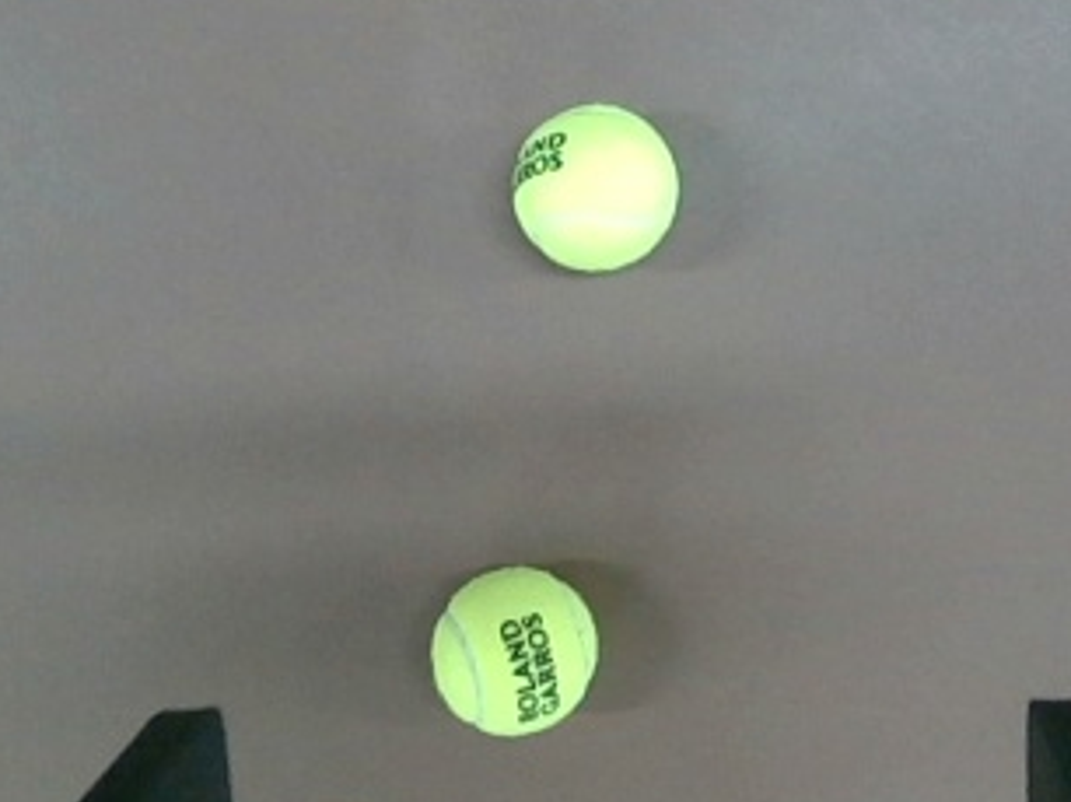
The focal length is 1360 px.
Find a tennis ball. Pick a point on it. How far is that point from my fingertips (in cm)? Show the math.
Where the fingertips would meet: at (629, 726), depth: about 16.4 cm
Tennis ball: at (596, 176), depth: about 53.0 cm
Forward = object depth - fingertip depth = 53.0 - 16.4 = 36.6 cm
Right of the fingertips: about -3.7 cm
Down from the fingertips: about -8.2 cm
Straight-line distance = sqrt(forward^2 + right^2 + down^2) = sqrt(36.6^2 + (-3.7)^2 + (-8.2)^2) = 37.7 cm
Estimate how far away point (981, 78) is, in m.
0.59
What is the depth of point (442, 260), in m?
0.59
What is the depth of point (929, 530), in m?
0.59
